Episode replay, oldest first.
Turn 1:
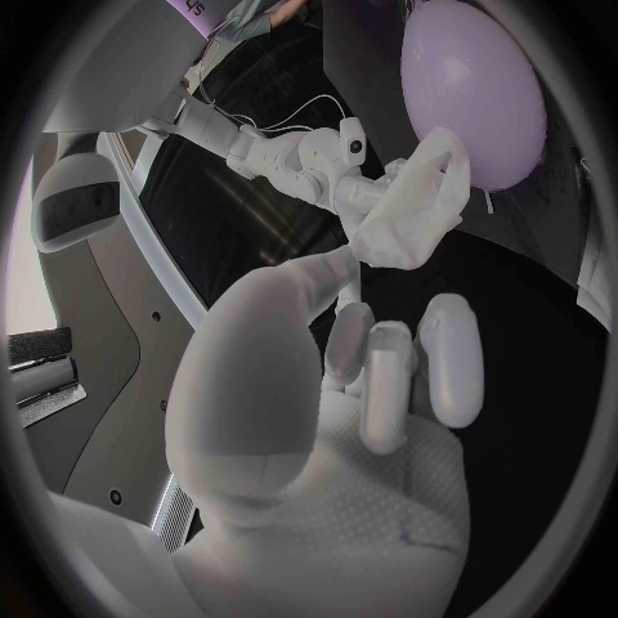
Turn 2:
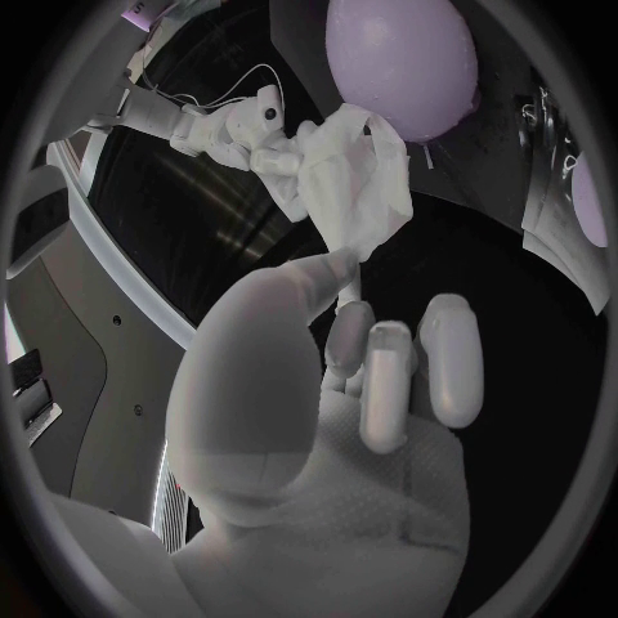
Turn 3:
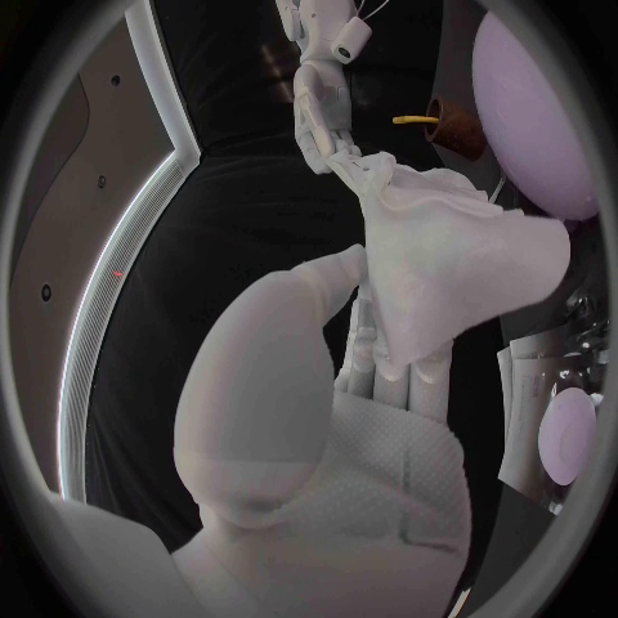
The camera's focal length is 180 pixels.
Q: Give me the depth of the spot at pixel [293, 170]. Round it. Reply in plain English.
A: 0.89 m or so.
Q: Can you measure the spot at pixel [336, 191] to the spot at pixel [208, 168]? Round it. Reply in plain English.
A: Around 1.06 m.
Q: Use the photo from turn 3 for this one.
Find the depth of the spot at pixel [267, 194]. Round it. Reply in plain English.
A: The depth is 0.83 m.
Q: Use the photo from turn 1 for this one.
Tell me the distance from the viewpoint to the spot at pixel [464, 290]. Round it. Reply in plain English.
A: 0.56 m from the camera.
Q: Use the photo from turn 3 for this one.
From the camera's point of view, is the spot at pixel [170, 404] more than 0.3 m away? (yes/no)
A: yes
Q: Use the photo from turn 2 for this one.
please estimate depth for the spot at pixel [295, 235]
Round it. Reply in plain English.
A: I'd say 1.28 m.
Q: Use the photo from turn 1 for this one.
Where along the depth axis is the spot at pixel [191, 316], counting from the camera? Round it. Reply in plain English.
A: 1.32 m from the camera.
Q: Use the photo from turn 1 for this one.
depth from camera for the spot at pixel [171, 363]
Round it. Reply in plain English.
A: I'd estimate 1.04 m.
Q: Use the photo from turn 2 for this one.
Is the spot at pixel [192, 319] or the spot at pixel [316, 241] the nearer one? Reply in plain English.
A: Should be the spot at pixel [316, 241].
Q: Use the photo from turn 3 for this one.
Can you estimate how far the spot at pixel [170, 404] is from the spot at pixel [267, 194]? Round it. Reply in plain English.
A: Just about 0.89 m.
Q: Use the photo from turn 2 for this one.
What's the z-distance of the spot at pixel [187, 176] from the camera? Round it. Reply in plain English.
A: I'd say 0.90 m.
